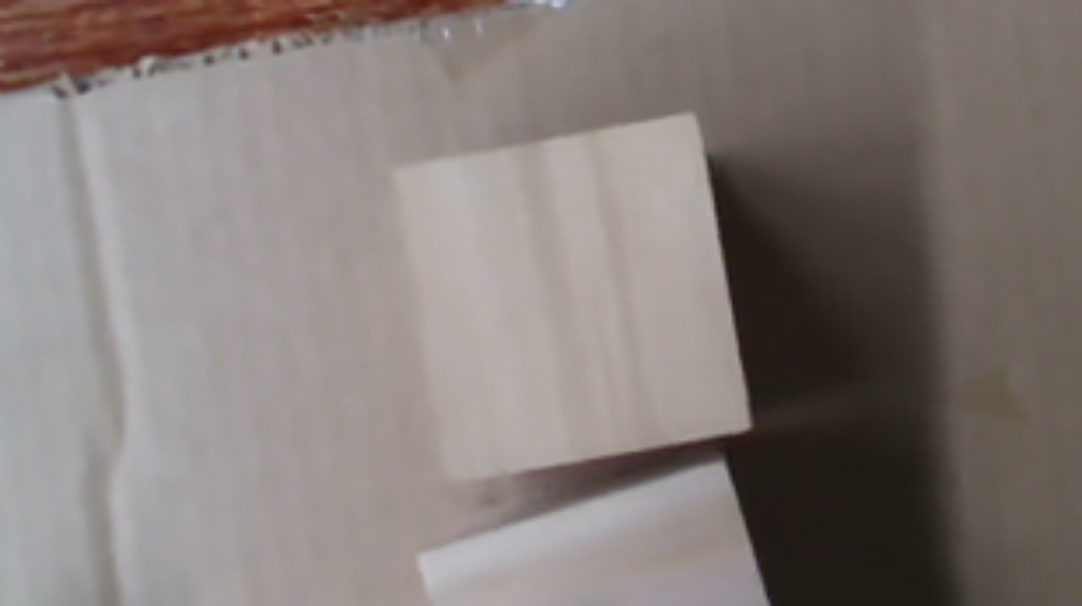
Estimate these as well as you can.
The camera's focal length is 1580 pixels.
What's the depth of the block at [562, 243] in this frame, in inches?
Approximately 11.5 in

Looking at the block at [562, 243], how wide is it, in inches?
Approximately 2.2 in

